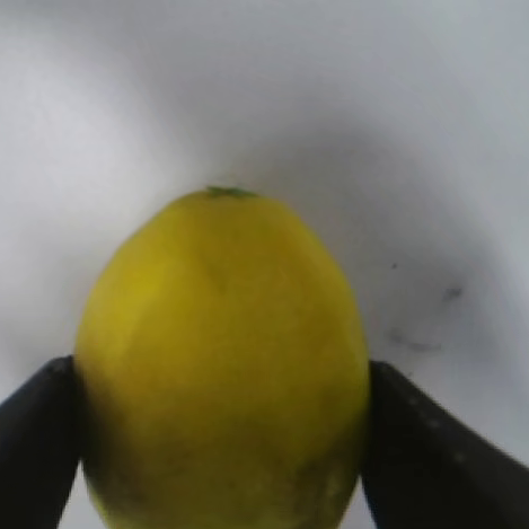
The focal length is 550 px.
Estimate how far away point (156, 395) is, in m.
0.093
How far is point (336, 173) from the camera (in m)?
0.133
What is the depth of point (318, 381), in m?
0.094
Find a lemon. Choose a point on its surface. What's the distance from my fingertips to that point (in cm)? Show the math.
Where the fingertips would meet: pixel (216, 398), depth ≈ 12.0 cm
Lemon: pixel (222, 369), depth ≈ 9.1 cm
Ahead = object depth − fingertip depth = 9.1 − 12.0 = -2.9 cm
Right of the fingertips ≈ 0.0 cm
Down from the fingertips ≈ -1.2 cm
Total distance = √(ahead² + right² + down²) = √((-2.9)² + 0.0² + (-1.2)²) = 3.1 cm
